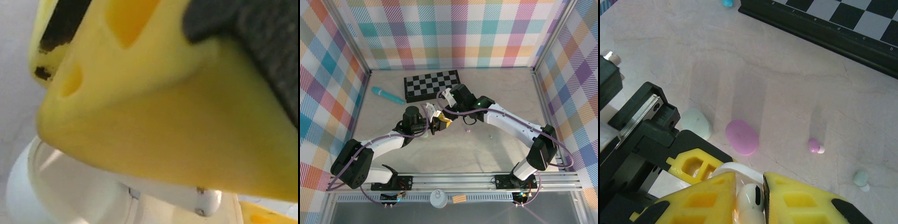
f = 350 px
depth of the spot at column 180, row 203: 6 cm
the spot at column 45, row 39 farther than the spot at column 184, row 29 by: 3 cm
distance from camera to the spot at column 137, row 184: 6 cm
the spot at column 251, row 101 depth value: 3 cm
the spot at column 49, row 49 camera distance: 6 cm
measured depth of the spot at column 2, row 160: 29 cm
